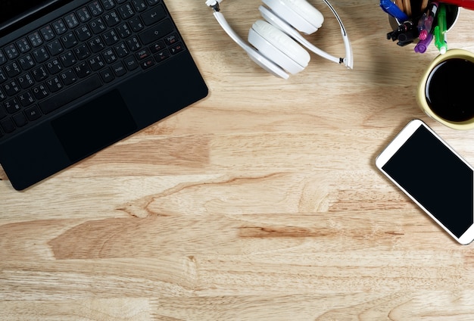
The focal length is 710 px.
* **the pen at (x=441, y=30) z-depth:** 80.8 cm
* **the headphone ear cup at (x=278, y=47) span:** 7.6 cm
* **length (the keyboard trackpad area):** 9.2 cm
* **the keyboard key at (x=70, y=94) estimated length:** 8.2 cm
* **depth at the pen holder:** 82.3 cm
